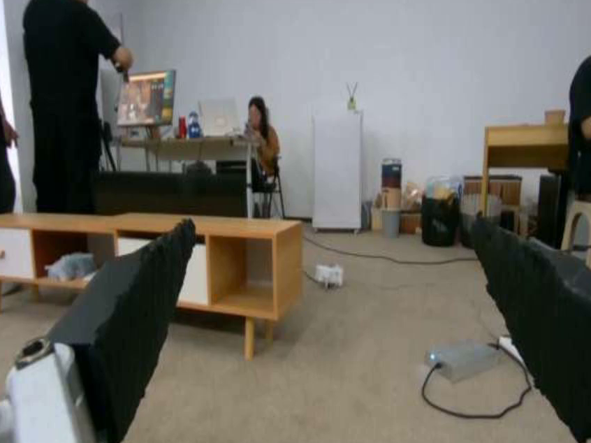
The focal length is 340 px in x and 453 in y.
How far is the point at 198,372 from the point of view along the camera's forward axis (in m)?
1.273

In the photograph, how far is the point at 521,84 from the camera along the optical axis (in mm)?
3586

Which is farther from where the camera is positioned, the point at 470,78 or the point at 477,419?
the point at 470,78

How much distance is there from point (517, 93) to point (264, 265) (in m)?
3.456

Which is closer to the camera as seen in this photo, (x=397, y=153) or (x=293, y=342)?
(x=293, y=342)

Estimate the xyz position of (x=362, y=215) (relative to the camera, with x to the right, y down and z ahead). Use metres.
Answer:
(0.799, -0.049, 3.995)

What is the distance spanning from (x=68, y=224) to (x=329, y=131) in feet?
8.884

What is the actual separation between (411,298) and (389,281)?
31.1cm

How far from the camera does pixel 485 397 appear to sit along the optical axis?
1.091m

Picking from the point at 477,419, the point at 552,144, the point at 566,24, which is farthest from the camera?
the point at 566,24

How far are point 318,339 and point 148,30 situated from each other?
4.644 m

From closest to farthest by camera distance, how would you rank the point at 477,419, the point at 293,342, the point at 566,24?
the point at 477,419 < the point at 293,342 < the point at 566,24

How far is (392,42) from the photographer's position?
3927mm

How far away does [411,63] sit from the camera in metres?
3.890

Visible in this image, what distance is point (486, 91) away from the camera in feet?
12.124

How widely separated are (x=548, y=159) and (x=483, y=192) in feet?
1.886

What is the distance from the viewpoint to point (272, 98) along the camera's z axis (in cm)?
441.3

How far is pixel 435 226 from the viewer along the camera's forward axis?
316.7 centimetres

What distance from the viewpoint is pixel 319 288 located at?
211.6 cm

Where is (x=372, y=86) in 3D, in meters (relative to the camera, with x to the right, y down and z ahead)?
(0.921, -1.201, 4.042)

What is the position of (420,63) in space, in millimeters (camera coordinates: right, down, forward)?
(1426, -1353, 3864)

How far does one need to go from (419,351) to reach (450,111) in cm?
306.0
